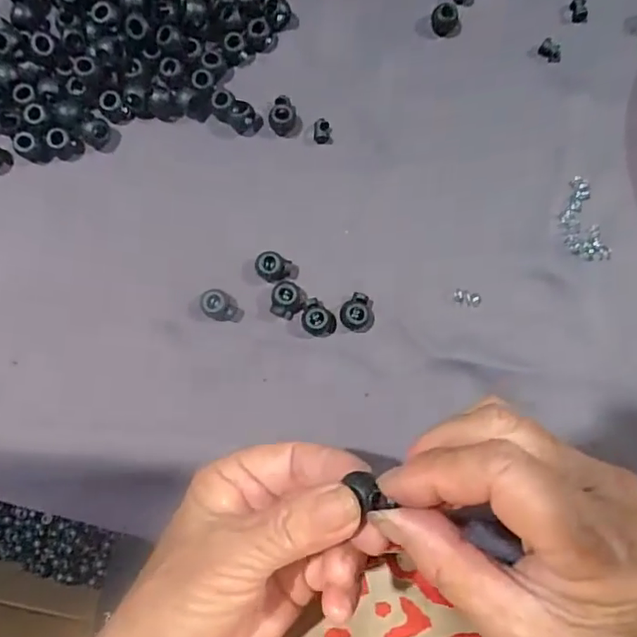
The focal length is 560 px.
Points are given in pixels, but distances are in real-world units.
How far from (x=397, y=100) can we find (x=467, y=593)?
25.5cm

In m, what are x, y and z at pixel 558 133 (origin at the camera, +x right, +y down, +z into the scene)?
(0.140, -0.108, 0.327)

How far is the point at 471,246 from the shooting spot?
31.3 cm

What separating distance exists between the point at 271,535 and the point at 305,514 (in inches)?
0.60

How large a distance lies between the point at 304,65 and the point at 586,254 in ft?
0.641

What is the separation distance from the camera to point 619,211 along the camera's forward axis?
0.322 meters

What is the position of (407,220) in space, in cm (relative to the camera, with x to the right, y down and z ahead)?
(5.0, -5.6, 31.9)

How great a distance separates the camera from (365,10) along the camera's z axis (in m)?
0.326

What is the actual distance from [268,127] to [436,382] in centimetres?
17.3

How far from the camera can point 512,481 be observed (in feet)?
0.548

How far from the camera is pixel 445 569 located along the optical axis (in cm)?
18.4

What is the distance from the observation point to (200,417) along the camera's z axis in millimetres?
305

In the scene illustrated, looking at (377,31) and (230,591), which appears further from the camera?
(377,31)

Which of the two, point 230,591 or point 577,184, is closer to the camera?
point 230,591

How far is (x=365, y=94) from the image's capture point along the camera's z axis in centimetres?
32.4

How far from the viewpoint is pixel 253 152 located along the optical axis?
1.062ft

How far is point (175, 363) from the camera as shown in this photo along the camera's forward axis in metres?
0.306

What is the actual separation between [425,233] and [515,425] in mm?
156

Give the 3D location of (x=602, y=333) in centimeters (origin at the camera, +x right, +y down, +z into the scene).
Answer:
(15.7, 0.8, 31.0)

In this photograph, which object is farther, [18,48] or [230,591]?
[18,48]

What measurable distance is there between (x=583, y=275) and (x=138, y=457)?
0.873ft
